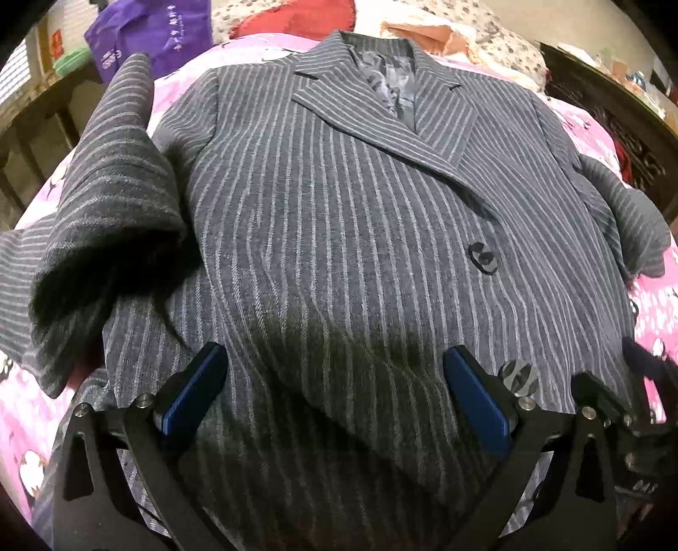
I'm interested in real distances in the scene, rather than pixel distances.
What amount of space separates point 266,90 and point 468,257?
8.60 inches

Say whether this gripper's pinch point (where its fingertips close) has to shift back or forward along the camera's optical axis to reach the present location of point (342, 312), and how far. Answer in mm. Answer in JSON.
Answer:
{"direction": "back", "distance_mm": 23}

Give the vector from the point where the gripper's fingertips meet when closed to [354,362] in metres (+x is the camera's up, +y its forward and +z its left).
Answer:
(0.002, -0.035, -0.007)

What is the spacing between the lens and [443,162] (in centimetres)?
14.6

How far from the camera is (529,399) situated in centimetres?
6.3

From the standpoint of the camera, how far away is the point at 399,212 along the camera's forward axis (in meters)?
0.13

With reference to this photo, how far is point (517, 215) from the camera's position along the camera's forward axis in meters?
0.14

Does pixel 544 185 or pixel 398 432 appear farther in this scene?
pixel 544 185

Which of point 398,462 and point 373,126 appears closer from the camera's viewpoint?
point 398,462

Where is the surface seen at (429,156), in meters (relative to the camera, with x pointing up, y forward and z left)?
(0.077, 0.148, -0.060)

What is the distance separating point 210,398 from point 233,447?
0.02m

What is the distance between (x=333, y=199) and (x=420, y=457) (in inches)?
5.05

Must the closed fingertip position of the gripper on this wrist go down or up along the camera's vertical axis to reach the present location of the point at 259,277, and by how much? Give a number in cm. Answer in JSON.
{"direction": "up", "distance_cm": 3.4}

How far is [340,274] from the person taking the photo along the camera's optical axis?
0.378ft

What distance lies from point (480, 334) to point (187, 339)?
13.3cm

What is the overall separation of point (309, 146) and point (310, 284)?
97mm

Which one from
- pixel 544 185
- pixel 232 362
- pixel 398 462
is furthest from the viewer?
pixel 544 185

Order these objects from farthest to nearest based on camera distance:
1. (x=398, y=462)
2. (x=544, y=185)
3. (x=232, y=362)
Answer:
(x=544, y=185) → (x=232, y=362) → (x=398, y=462)

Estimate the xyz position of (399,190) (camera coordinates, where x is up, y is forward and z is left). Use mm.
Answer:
(48, 137, -35)

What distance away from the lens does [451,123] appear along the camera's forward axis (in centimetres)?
18.9

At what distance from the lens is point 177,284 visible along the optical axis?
113 mm

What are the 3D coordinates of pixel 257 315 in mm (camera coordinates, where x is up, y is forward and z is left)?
(-15, 98, 31)

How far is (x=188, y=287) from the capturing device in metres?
0.11

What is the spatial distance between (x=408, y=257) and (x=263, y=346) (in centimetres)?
7.5

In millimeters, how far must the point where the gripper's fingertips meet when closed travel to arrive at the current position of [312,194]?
80

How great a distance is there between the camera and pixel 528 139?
0.601ft

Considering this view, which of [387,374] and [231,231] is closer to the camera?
[387,374]
